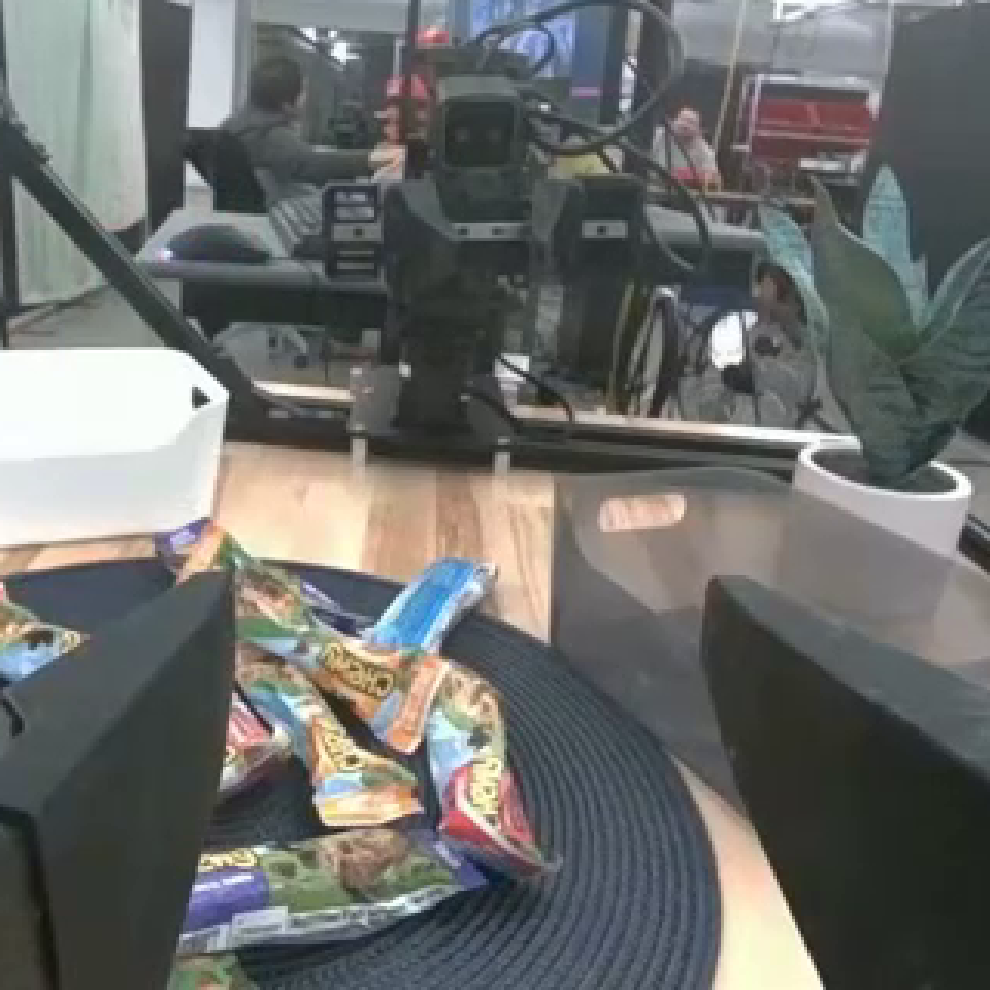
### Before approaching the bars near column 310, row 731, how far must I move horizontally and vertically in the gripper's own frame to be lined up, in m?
Left: 0.035 metres; down: 0.177 metres.

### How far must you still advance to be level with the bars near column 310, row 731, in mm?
217 millimetres.

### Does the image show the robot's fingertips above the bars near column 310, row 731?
Yes.

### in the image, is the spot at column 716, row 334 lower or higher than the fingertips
Higher.

